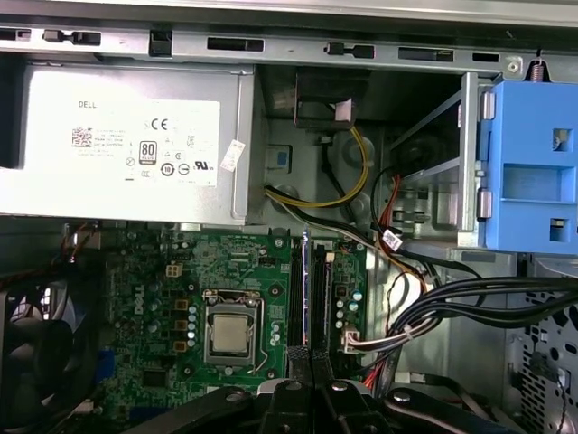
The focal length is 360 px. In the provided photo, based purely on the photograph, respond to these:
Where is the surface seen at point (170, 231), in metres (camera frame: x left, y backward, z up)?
(0.104, -0.320, -0.010)

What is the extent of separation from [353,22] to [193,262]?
232 millimetres

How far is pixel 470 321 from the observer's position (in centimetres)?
33.7

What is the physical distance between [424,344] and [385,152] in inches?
7.19

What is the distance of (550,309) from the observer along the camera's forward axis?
20.7 centimetres

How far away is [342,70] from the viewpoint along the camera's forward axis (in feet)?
0.586

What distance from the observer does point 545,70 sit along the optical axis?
0.172m

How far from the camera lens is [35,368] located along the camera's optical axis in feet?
0.680

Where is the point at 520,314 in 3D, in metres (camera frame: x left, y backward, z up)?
(-0.141, -0.214, -0.056)

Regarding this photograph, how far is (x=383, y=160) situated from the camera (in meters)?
0.325

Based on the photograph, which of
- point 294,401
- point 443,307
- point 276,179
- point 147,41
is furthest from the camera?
point 276,179

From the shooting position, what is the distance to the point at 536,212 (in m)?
0.166

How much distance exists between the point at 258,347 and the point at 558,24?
294mm

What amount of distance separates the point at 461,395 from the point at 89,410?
312mm

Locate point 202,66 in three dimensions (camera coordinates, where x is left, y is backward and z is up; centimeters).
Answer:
(4.2, -17.9, 7.7)

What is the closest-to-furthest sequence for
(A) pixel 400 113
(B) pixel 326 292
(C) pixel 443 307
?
(C) pixel 443 307, (A) pixel 400 113, (B) pixel 326 292

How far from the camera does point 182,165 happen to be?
180 mm

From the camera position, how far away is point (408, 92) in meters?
0.214

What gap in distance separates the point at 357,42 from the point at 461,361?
304mm

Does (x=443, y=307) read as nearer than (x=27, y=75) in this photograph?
No

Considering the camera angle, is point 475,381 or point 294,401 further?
point 475,381

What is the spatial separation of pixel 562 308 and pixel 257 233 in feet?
0.737

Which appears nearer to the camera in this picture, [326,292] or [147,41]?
[147,41]
